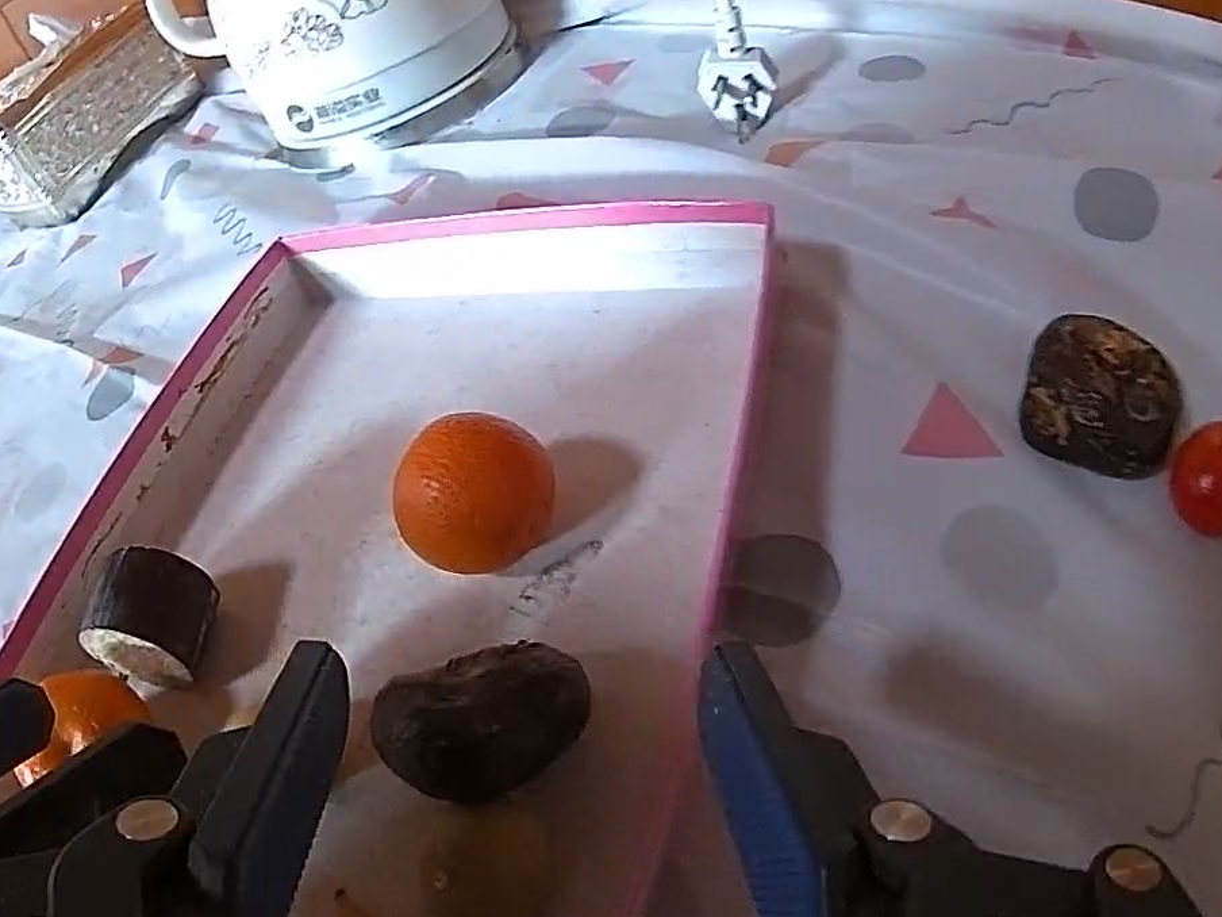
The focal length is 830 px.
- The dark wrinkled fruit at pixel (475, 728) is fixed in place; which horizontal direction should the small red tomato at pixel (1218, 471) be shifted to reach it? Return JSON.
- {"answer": "left"}
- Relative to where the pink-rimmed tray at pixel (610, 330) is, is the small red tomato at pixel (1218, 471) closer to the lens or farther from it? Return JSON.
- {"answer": "closer"}
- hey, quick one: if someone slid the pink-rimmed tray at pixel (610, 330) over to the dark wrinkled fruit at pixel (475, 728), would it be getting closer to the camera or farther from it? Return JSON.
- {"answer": "closer"}
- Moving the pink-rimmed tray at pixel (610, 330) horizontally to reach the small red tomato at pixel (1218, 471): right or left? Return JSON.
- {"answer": "right"}
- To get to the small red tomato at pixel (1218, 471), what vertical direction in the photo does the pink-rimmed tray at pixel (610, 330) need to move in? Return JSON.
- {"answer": "down"}
